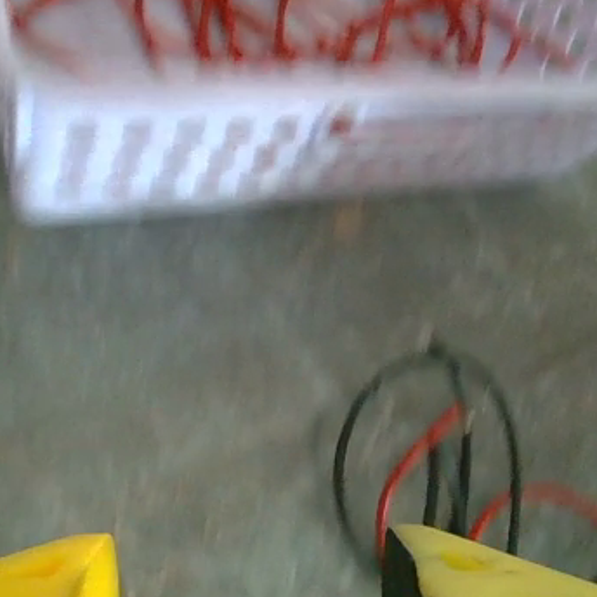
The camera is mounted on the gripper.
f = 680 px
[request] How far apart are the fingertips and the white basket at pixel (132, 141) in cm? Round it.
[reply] 12 cm
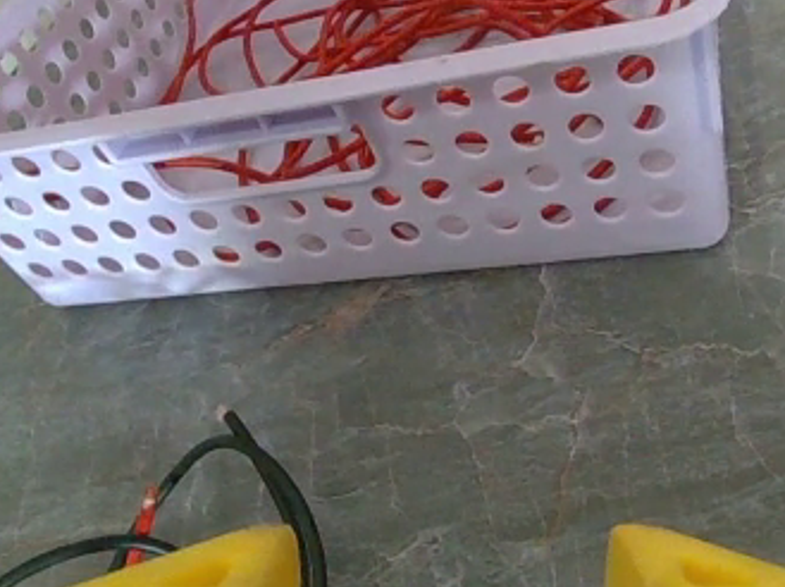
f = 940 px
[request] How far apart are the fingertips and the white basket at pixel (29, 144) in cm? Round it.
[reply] 20 cm
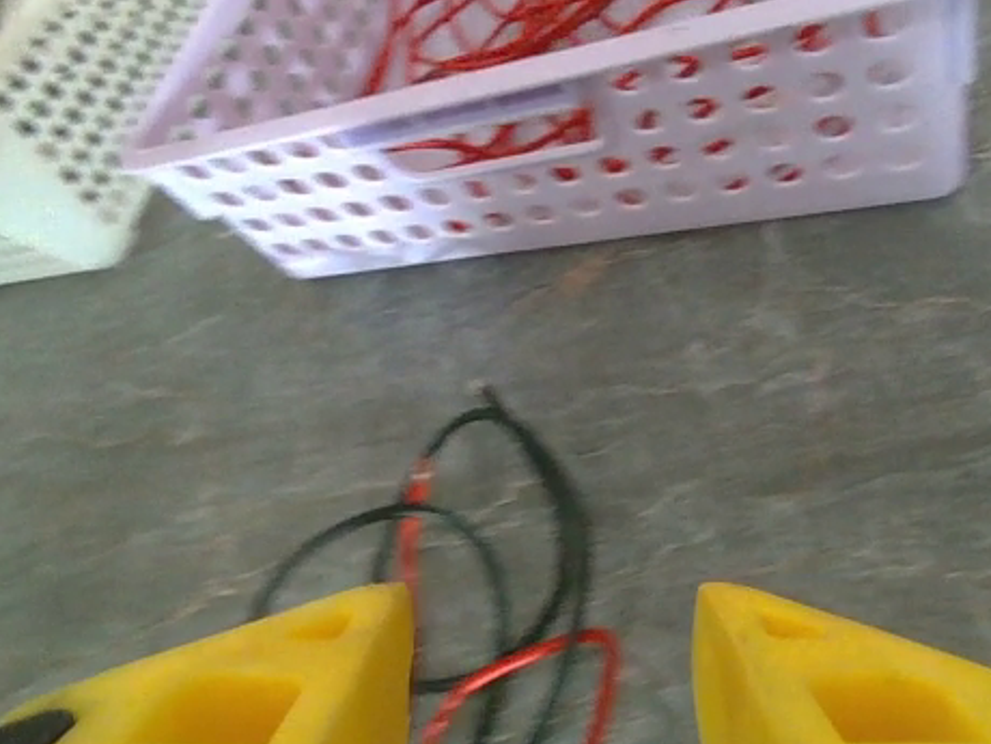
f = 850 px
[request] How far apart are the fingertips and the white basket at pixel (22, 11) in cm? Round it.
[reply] 34 cm
